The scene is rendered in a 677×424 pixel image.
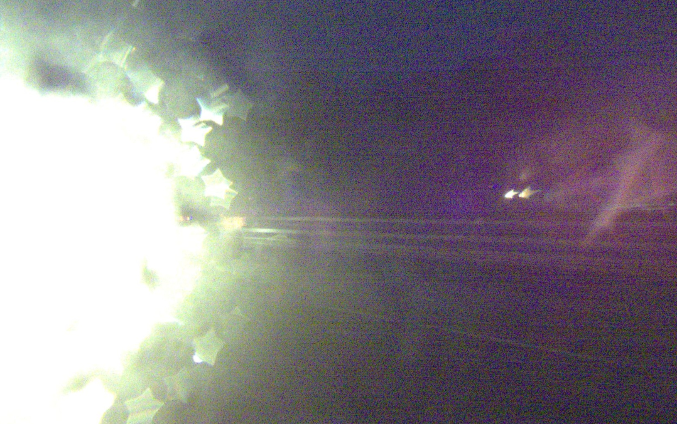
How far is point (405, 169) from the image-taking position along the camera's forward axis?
120 ft

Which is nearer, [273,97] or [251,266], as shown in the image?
[273,97]

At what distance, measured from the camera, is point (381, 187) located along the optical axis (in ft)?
143

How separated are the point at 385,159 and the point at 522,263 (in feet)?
107

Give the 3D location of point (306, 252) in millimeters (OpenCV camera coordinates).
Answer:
(-1105, 1361, 14492)

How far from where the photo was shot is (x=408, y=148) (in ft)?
131

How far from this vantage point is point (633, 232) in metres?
9.95

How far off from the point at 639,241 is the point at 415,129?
47794mm

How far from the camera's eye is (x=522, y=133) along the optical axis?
37587 millimetres

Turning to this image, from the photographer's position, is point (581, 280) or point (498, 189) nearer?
point (581, 280)

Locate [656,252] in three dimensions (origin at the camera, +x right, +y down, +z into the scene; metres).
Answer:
(6.21, 0.76, 8.17)

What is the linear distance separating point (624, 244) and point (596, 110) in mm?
29730

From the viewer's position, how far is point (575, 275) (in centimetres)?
903

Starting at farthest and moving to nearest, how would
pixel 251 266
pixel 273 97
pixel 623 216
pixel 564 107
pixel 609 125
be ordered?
pixel 564 107
pixel 609 125
pixel 251 266
pixel 623 216
pixel 273 97

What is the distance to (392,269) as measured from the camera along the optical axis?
1179cm

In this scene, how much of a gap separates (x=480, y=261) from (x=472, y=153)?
35.8 metres

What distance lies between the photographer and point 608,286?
8712 millimetres

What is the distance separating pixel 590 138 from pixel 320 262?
26.6m

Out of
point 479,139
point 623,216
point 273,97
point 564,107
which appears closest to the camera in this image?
point 273,97

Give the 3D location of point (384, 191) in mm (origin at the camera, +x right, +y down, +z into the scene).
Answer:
(4341, -1884, 39033)

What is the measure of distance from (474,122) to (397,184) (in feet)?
39.8

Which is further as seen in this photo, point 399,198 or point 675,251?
point 399,198

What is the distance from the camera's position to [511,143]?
34880 millimetres
